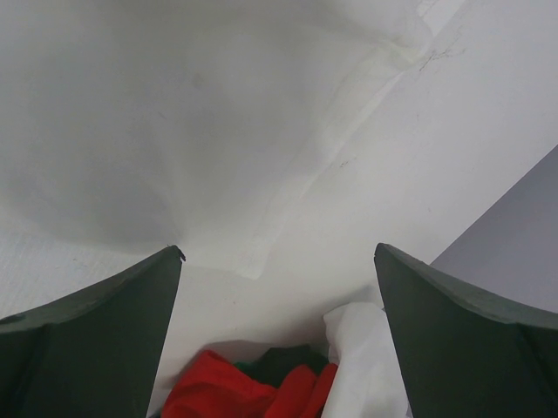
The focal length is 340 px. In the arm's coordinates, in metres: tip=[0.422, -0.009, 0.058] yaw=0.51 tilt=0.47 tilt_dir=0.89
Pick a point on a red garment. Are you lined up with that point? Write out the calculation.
Red garment: at (214, 389)
Where the gripper would land: (243, 199)
Error right in the image ≈ -0.043 m
Error up in the image ≈ -0.151 m
Image right, in the arm's axes = (cos(yaw), sin(yaw)) = (cos(0.51), sin(0.51)) = (0.873, 0.488)
Image up, in the arm's axes = (-sin(yaw), cos(yaw)) = (-0.488, 0.873)
Move = error right × image right + error up × image up = -0.043 × (0.873, 0.488) + (-0.151) × (-0.488, 0.873) = (0.036, -0.153) m
Goal = tip + move = (0.422, -0.009) + (0.036, -0.153) = (0.458, -0.162) m
Length of the move = √(0.036² + (-0.153)²) = 0.157 m
Lined up (within 0.02 m)? 0.157 ≥ 0.02, so no
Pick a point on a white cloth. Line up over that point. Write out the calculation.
White cloth: at (179, 122)
Where the gripper would land: (243, 199)
Error right in the image ≈ -0.024 m
Error up in the image ≈ 0.049 m
Image right, in the arm's axes = (cos(yaw), sin(yaw)) = (cos(0.51), sin(0.51)) = (0.873, 0.488)
Image up, in the arm's axes = (-sin(yaw), cos(yaw)) = (-0.488, 0.873)
Move = error right × image right + error up × image up = -0.024 × (0.873, 0.488) + 0.049 × (-0.488, 0.873) = (-0.045, 0.031) m
Goal = tip + move = (0.422, -0.009) + (-0.045, 0.031) = (0.377, 0.022) m
Length of the move = √((-0.045)² + 0.031²) = 0.055 m
Already lined up (within 0.02 m)? 0.055 ≥ 0.02, so no
